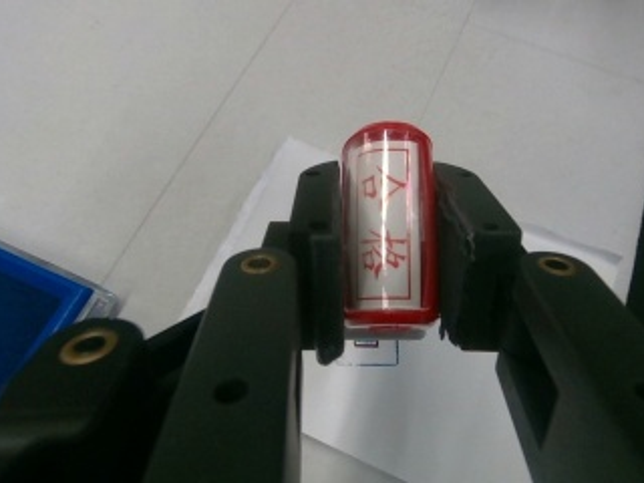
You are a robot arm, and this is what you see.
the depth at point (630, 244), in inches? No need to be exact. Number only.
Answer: 7
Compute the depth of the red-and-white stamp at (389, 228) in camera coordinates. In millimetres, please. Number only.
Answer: 99
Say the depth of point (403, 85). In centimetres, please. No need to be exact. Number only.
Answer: 22
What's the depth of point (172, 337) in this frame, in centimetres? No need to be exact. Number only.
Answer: 8
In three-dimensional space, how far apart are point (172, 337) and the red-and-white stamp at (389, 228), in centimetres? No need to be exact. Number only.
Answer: 5
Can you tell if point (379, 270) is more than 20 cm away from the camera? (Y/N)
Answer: N
